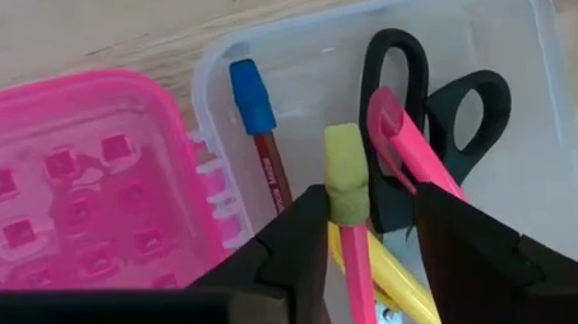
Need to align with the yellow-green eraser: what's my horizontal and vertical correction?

6 millimeters left; 3 millimeters up

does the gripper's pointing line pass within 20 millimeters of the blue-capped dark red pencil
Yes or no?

no

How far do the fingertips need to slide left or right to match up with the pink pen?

19 millimeters right

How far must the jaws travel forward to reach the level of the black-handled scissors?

58 millimeters

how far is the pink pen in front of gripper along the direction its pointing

40 millimeters

